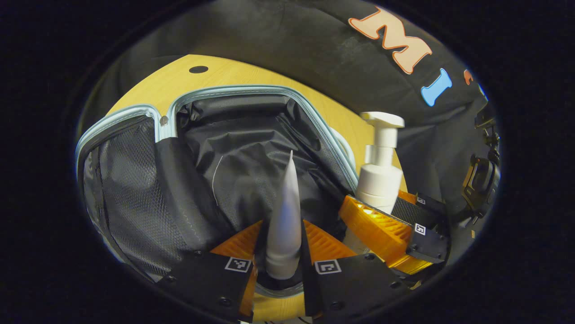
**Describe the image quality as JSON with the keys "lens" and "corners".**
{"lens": "wide fisheye view", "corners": "black"}

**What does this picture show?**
A gripper with orange and black fingers is in front of an open black bag on a light wooden surface, with a pale pointed object between its fingers and a white pump bottle nearby.

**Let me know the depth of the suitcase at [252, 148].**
9.0 inches

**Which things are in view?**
There is an open black bag, a white pump bottle, a pale pointed object, a wooden surface, colourful letters and a gripper with orange parts.

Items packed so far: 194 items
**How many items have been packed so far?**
So far, 194 items have been packed.

